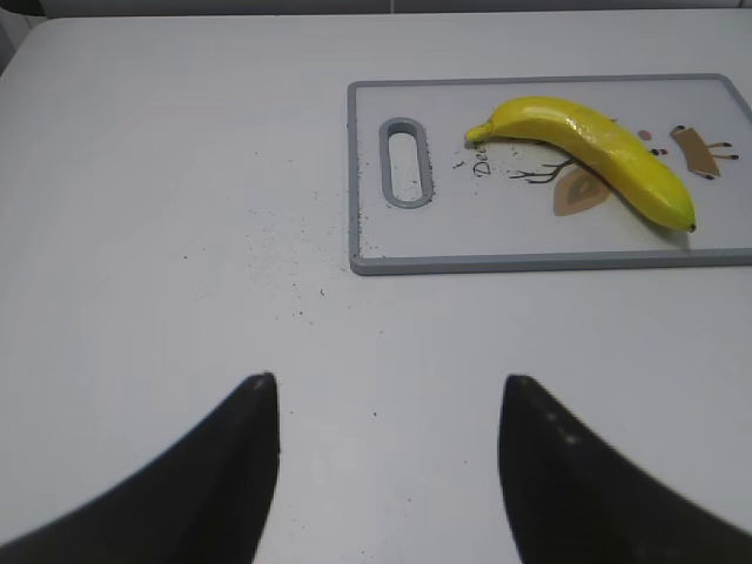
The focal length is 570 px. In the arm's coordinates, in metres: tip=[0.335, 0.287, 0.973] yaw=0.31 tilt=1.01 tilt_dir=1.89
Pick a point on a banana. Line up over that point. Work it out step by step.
Banana: at (565, 123)
Spot straight below the gripper: below the image
Gap right in the image ≈ 0.143 m
Gap up in the image ≈ 0.325 m
Image right, in the arm's axes = (cos(yaw), sin(yaw)) = (cos(0.31), sin(0.31)) = (0.952, 0.305)
Image up, in the arm's axes = (-sin(yaw), cos(yaw)) = (-0.305, 0.952)
Move = gap right * image right + gap up * image up = 0.143 * (0.952, 0.305) + 0.325 * (-0.305, 0.952) = (0.037, 0.353) m
New position = tip + move = (0.335, 0.287) + (0.037, 0.353) = (0.372, 0.640) m
Length of the move = sqrt(0.037^2 + 0.353^2) = 0.355 m
Lined up to begin with (within 0.02 m)? 0.355 >= 0.02, so no
